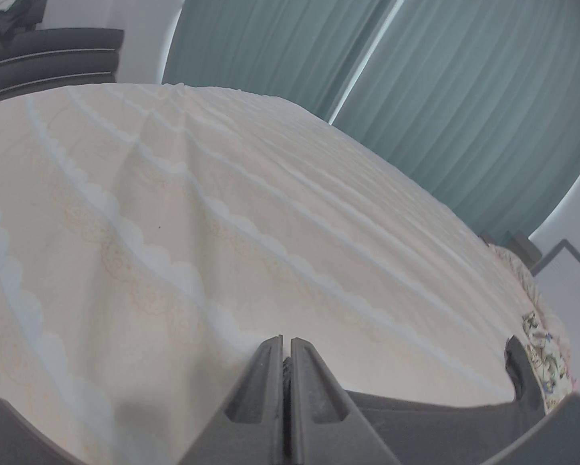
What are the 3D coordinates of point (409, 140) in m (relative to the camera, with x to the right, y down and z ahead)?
(0.774, -0.591, 1.172)

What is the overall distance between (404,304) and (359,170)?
0.39 metres

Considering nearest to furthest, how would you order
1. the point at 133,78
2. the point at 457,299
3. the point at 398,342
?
1. the point at 398,342
2. the point at 457,299
3. the point at 133,78

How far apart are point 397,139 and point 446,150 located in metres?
0.34

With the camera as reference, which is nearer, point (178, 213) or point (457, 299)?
point (178, 213)

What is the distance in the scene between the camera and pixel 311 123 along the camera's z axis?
748 mm

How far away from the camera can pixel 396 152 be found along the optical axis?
1.24m

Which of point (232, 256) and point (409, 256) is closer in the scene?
point (232, 256)

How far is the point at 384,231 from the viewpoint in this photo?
29.2cm

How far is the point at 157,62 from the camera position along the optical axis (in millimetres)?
1279

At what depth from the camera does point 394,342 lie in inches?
5.86

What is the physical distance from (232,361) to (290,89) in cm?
156.0

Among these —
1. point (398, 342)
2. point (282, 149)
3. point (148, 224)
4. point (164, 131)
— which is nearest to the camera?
point (148, 224)

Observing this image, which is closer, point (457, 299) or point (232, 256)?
point (232, 256)

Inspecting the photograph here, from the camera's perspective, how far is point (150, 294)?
0.10 meters

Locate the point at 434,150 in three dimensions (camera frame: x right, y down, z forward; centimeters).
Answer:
(94.1, -53.1, 114.1)

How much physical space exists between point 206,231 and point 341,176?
310 millimetres

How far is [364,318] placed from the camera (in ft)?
0.51

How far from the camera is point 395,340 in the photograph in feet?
0.49

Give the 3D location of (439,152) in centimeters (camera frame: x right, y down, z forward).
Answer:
(97.3, -51.9, 113.2)

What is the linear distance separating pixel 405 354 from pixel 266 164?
26.5cm

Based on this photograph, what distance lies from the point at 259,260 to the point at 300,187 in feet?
0.47

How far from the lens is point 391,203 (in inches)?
16.79
